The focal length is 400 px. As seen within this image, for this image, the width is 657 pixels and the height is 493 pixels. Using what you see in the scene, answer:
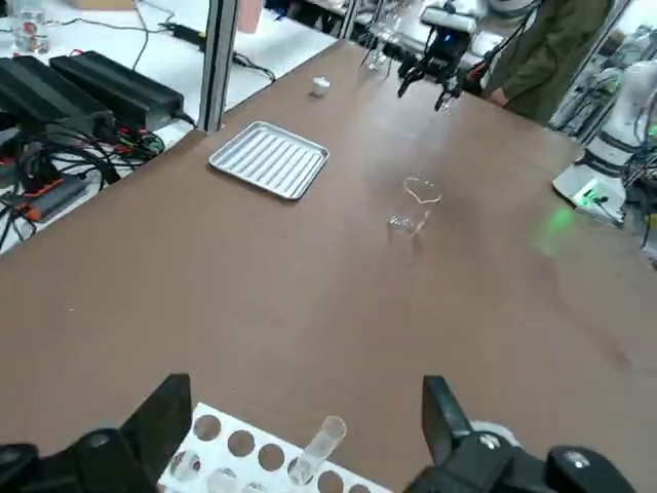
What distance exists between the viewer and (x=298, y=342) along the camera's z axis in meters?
0.551

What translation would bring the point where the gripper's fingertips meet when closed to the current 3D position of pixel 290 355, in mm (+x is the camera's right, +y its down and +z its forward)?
(-46, 88, 376)

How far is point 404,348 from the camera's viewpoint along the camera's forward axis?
1.969ft

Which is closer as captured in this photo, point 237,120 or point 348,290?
point 348,290

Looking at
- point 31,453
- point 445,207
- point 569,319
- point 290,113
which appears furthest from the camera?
point 290,113

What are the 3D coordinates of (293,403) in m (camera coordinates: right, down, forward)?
(-0.045, 0.184, 0.484)

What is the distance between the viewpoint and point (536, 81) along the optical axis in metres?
1.748

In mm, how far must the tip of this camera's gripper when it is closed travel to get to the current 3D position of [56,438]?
369

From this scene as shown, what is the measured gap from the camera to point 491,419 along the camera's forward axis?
0.555m

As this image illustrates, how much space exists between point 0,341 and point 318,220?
50.2 cm

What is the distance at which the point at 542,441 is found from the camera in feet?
1.816

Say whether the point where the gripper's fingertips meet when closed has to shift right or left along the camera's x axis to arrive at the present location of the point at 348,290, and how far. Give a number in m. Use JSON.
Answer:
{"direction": "right", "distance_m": 0.038}

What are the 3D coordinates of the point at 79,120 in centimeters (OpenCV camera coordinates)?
(-44.0, -23.1, 69.3)

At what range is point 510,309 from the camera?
2.449 feet

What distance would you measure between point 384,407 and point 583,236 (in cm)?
86.4

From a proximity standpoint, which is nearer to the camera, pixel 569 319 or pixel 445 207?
pixel 569 319

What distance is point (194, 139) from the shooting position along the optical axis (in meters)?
0.842

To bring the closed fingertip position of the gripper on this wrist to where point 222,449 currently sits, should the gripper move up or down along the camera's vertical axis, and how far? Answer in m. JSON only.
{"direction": "down", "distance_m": 0.117}

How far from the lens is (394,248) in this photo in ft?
2.545

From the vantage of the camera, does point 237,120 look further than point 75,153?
Yes

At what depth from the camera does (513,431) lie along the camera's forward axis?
21.67 inches

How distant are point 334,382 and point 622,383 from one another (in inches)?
21.13

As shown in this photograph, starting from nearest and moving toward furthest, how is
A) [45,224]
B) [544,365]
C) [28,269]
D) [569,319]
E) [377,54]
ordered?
[28,269], [45,224], [544,365], [569,319], [377,54]

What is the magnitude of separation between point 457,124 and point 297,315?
1123 mm

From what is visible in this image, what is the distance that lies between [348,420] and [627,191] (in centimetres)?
132.5

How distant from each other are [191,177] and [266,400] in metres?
0.455

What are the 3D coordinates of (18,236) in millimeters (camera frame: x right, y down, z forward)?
(-426, -21, 540)
